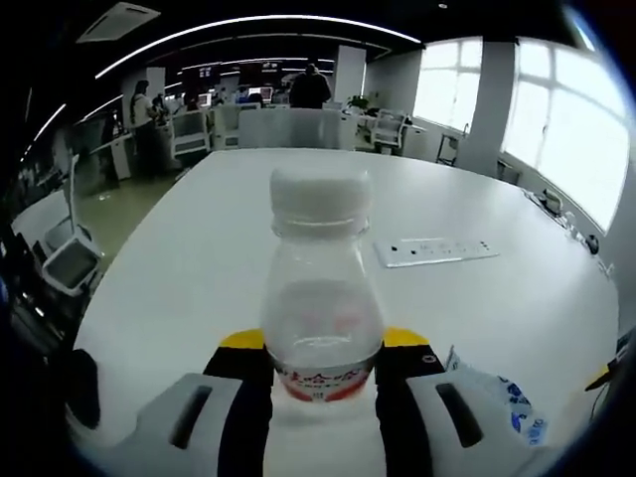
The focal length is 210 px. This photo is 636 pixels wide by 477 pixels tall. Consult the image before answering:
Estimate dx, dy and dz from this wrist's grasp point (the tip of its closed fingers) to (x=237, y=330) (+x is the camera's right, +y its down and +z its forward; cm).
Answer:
(-8.7, 4.5, 6.1)

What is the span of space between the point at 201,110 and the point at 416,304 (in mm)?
2574

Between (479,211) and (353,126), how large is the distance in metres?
2.618

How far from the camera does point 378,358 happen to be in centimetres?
8.3

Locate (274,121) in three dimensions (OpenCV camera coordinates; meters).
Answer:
(-0.203, -0.468, 0.748)

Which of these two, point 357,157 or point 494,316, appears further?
point 357,157

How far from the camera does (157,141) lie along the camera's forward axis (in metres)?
2.055

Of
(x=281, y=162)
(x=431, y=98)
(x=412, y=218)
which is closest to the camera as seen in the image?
(x=412, y=218)

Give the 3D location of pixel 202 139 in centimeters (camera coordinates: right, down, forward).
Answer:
(-141.1, -111.7, 193.2)

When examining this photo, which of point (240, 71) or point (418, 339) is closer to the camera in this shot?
point (418, 339)

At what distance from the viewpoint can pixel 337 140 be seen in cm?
82.9

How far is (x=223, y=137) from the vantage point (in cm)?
201.4

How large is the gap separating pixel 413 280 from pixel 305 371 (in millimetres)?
229

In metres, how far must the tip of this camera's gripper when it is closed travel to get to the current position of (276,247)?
0.183

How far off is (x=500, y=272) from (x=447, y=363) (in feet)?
0.840

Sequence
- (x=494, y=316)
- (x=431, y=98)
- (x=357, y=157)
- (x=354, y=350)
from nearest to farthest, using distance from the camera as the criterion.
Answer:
(x=354, y=350) → (x=494, y=316) → (x=357, y=157) → (x=431, y=98)

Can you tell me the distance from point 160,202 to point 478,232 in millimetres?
729

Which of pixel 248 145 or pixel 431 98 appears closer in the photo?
pixel 248 145

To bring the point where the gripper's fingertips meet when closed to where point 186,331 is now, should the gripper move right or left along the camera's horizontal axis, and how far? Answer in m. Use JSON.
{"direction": "left", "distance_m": 0.144}

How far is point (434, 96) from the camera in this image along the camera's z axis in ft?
9.248

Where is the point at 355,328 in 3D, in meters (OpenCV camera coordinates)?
(0.012, 0.036, 0.075)

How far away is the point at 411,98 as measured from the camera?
3.468 meters

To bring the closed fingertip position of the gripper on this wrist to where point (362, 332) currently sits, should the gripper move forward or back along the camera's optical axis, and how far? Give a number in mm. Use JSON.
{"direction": "back", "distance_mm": 48}

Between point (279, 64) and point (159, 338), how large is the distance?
3264mm

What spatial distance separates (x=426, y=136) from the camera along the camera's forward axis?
2760 mm

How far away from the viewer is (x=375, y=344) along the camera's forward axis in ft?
0.260

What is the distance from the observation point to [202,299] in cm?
20.6
